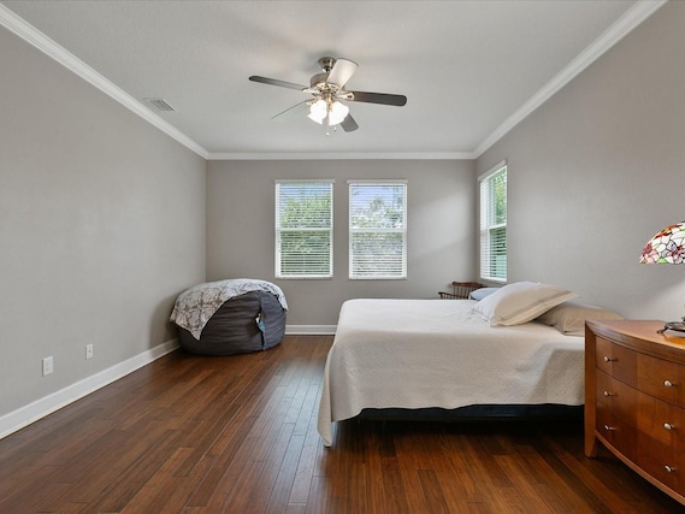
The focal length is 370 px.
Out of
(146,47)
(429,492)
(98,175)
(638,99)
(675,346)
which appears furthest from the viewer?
(98,175)

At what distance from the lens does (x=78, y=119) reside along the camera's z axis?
299cm

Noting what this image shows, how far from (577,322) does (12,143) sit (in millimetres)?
3843

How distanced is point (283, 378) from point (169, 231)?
232 centimetres

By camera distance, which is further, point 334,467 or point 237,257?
point 237,257

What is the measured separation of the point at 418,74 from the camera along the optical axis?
3045 millimetres

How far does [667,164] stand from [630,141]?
0.36 meters

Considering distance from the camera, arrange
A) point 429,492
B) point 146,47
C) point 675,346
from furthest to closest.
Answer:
point 146,47 > point 429,492 > point 675,346

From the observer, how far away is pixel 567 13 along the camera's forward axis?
228cm

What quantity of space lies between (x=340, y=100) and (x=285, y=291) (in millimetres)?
2959

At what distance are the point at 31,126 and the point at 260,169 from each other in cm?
308

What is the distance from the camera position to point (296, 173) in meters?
5.46

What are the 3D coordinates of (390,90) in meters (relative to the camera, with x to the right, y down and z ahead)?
(0.44, -1.51, 3.35)

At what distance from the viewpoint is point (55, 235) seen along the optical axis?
2.76 m

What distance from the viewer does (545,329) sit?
244 centimetres

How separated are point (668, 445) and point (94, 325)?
3825 millimetres

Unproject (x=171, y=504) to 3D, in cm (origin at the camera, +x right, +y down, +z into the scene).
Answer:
(-78, 113, 168)

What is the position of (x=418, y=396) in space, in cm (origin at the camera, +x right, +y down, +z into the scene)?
(46, 85, 225)

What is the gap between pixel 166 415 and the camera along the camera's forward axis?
104 inches

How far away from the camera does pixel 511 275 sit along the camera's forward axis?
13.7 feet

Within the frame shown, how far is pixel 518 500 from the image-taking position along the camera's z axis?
171 centimetres

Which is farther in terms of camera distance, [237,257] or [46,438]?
[237,257]

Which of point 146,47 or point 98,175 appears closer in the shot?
point 146,47
